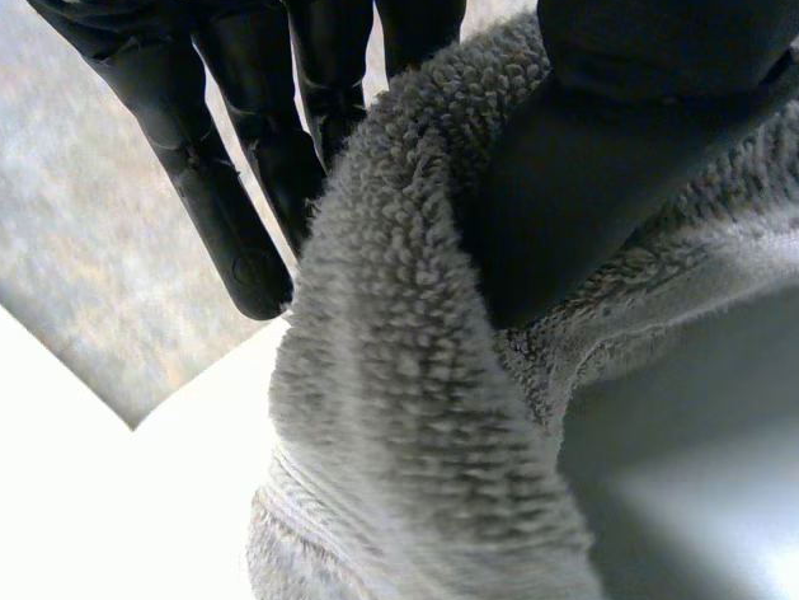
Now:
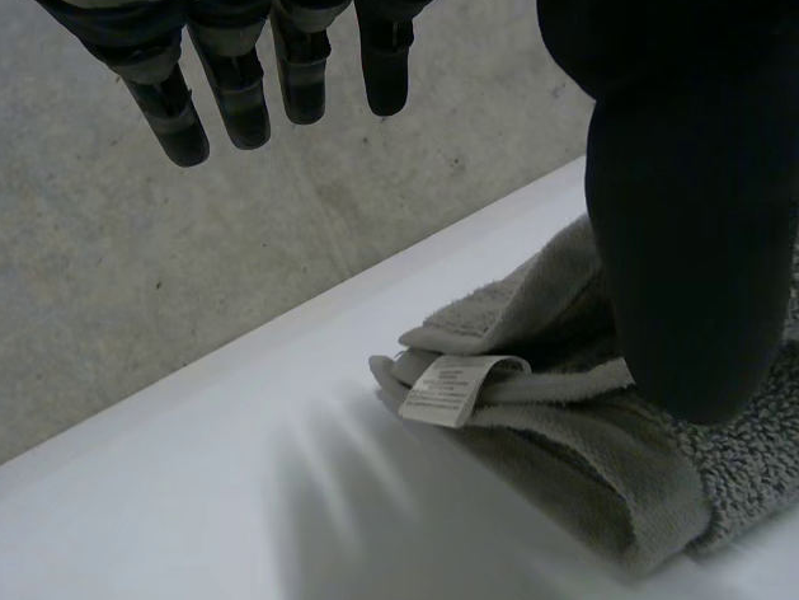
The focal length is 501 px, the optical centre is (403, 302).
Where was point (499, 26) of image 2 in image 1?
out of view
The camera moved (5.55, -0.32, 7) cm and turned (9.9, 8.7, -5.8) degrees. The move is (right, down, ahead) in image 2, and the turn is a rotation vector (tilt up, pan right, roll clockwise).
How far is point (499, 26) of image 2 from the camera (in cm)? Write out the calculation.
In image 1: out of view, so can't triangulate
Depth by eye: about 70.4 cm
